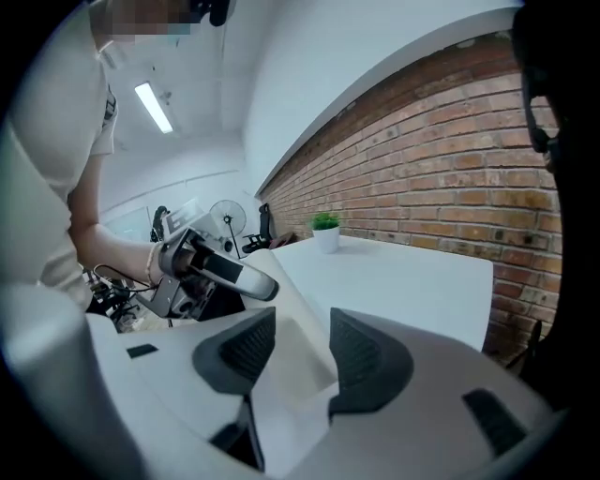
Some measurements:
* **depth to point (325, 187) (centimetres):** 100.5
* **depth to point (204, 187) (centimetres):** 277.0
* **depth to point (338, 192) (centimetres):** 89.5
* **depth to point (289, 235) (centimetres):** 173.4
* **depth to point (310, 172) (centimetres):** 112.4
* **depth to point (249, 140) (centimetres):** 220.1
